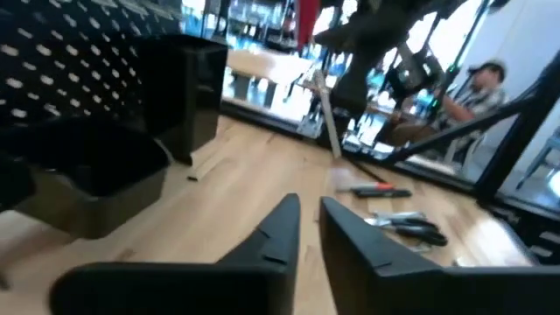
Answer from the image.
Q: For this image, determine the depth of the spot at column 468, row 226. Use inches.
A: 18.8 in.
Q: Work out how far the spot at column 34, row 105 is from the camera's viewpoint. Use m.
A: 0.250 m.
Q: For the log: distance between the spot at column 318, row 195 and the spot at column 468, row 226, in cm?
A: 26.7 cm.
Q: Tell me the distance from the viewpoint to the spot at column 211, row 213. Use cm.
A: 35.1 cm.
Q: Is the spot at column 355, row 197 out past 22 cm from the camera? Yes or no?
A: Yes.
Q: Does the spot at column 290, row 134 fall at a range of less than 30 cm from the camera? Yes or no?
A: No.
